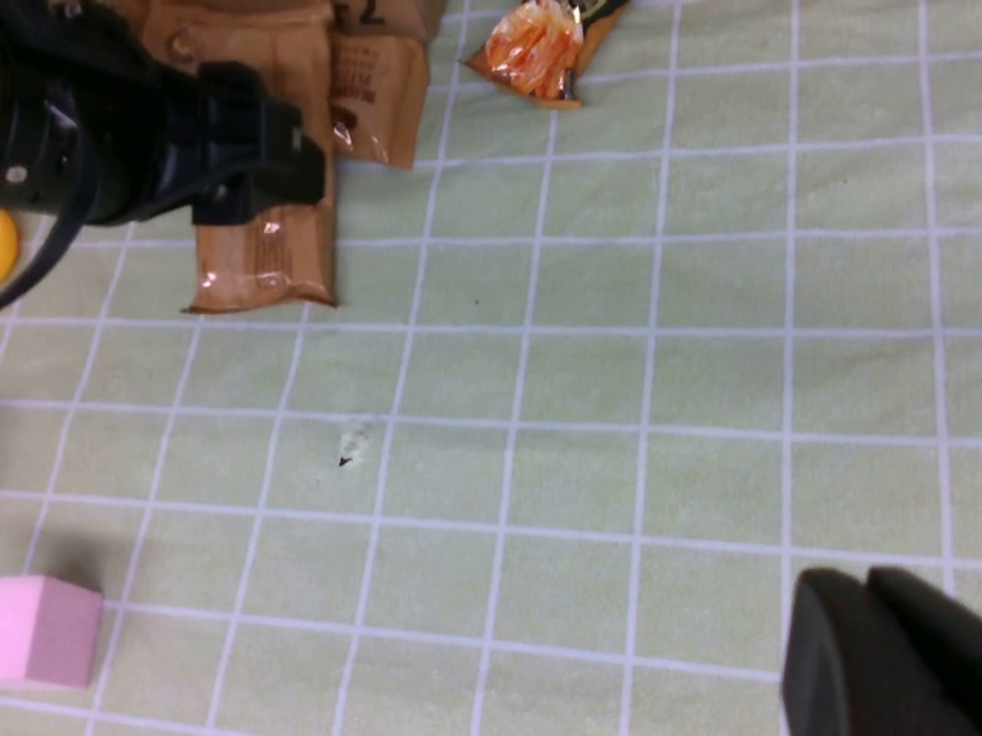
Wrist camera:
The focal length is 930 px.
> Does the brown snack packet at 379,85 have a width larger than 0.025 m?
Yes
> Could you estimate how far the brown snack packet at 379,85 is from the camera?
0.403 m
> So how long's the brown snack packet at 379,85?
0.057 m
